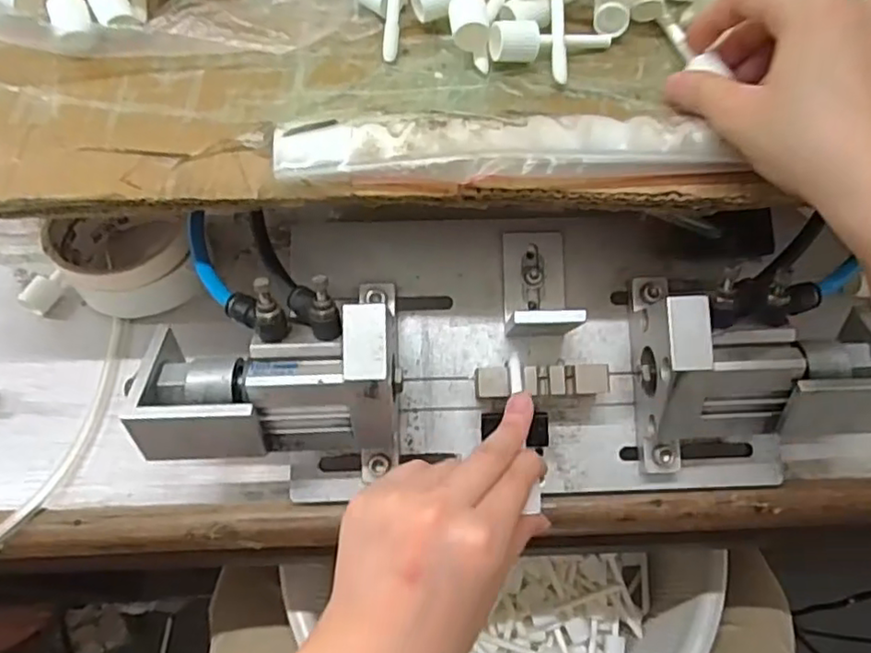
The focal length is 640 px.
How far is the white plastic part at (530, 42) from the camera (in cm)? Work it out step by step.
Edge pixels: (488, 41), (611, 41)
Physical span ≈ 6.1 cm
Span in the image = 611 - 488 = 123 px
Distance = focal length × physical span / span in the image = 640 × 6.1 / 123 = 31.7 cm
